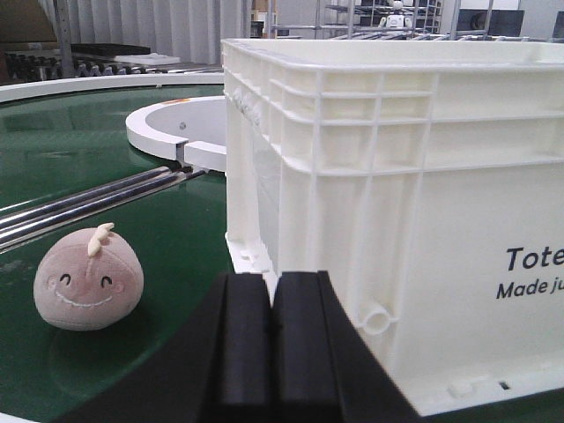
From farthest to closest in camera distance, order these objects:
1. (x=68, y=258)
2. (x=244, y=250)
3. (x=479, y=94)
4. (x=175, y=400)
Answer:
1. (x=244, y=250)
2. (x=68, y=258)
3. (x=479, y=94)
4. (x=175, y=400)

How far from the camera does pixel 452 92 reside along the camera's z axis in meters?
0.210

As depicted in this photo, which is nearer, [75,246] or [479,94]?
[479,94]

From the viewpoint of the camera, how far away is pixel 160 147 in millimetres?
774

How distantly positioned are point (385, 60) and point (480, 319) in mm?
303

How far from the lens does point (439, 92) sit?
0.681ft

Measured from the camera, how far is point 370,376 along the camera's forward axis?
2.93 inches

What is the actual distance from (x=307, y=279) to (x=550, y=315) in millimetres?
255

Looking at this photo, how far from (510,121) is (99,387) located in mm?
308

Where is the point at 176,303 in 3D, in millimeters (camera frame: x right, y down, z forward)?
(-84, 101, 396)

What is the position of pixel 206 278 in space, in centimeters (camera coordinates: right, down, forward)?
(-6.2, 8.7, 43.5)

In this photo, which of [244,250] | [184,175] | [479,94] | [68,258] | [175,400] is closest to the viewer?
[175,400]

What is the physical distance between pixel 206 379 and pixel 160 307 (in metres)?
0.340

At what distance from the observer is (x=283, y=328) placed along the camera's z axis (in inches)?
3.48

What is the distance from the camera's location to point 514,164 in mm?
230

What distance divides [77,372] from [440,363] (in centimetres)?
25.3

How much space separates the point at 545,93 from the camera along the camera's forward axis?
0.724ft

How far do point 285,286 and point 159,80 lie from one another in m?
1.661

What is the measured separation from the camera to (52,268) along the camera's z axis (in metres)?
0.331

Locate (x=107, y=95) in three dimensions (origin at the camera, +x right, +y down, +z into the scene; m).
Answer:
(-0.522, -0.314, 1.413)

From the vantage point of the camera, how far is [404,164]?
0.223 metres

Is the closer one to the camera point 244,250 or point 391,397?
point 391,397

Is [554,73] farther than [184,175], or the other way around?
[184,175]
